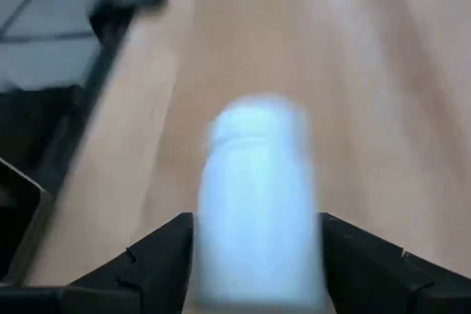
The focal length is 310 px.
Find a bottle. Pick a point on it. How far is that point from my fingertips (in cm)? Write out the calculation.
Where the fingertips would meet: at (252, 225), depth ≈ 10.9 cm
Bottle: at (257, 241), depth ≈ 9.1 cm
Ahead = object depth − fingertip depth = 9.1 − 10.9 = -1.8 cm
Right of the fingertips ≈ 0.0 cm
Down from the fingertips ≈ 0.2 cm
Total distance = √(ahead² + right² + down²) = √((-1.8)² + 0.0² + 0.2²) = 1.8 cm
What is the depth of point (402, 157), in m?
0.130
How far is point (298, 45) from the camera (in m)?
0.178
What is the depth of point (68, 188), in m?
0.146
